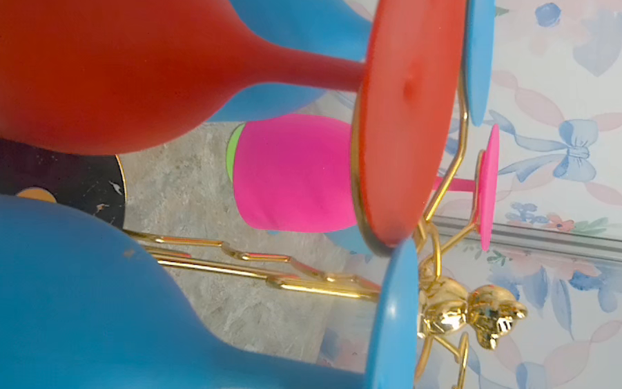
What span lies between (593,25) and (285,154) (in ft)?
1.337

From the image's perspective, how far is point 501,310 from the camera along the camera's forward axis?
0.192 metres

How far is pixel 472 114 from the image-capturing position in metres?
0.193

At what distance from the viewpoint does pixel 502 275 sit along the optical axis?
0.869 metres

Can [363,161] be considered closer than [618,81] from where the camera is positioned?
Yes

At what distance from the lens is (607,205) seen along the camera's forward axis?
729 millimetres

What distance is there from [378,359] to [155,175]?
1.313 ft

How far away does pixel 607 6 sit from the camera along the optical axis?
465 mm

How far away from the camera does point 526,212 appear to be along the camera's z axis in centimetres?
82.8

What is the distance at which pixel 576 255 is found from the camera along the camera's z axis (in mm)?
828

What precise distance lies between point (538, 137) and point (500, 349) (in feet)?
1.216

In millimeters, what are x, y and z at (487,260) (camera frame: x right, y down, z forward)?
(354, 122, 892)

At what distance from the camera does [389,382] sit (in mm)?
99

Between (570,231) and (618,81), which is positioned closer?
(618,81)

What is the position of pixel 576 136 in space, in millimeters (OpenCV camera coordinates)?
(383, -78, 632)

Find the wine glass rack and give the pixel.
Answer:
[467,316]

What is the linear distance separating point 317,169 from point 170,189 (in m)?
0.226
